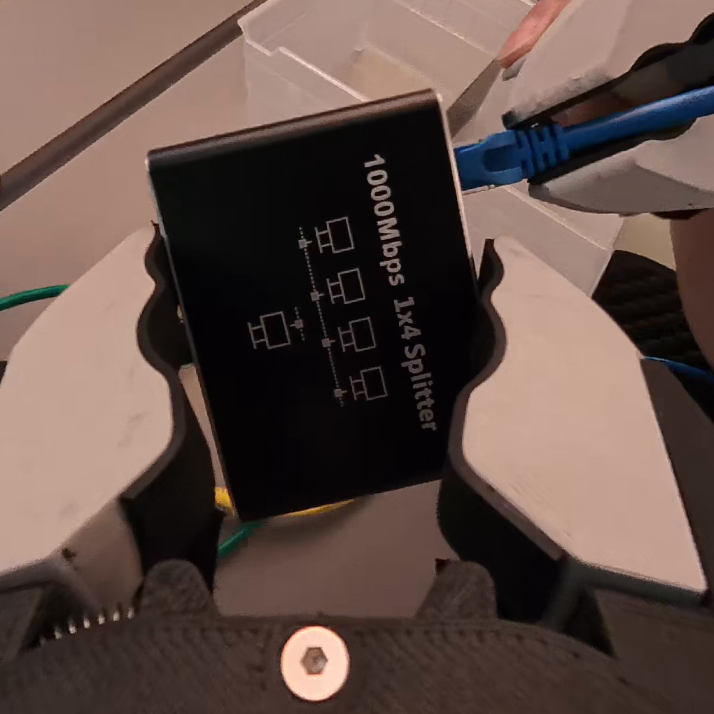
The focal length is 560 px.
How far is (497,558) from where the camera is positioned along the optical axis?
75mm

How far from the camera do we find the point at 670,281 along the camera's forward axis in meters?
0.446

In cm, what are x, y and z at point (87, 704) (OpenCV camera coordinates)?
(-2.3, 2.8, 5.2)

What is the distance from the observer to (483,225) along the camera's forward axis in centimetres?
37.2

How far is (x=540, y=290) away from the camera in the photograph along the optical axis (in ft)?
0.342

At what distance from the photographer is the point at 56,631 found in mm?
64

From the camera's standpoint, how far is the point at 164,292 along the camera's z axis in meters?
0.101

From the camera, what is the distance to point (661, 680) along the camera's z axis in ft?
0.194

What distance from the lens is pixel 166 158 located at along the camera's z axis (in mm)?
108

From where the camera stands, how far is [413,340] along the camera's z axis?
0.122 metres
